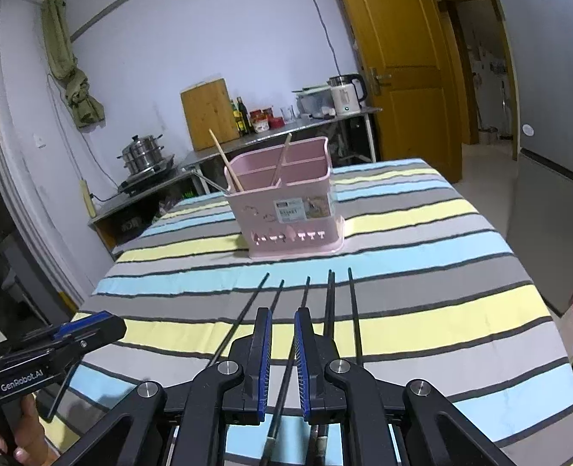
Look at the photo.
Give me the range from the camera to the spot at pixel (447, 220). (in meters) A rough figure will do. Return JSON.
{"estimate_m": 0.33}
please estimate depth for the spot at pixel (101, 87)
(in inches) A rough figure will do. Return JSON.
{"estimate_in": 50}
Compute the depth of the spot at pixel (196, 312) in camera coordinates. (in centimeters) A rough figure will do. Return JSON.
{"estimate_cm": 32}
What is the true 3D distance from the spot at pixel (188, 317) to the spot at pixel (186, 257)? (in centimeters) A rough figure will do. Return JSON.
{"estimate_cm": 16}
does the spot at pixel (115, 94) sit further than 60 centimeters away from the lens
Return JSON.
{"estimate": true}
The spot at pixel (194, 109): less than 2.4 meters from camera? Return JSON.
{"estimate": true}
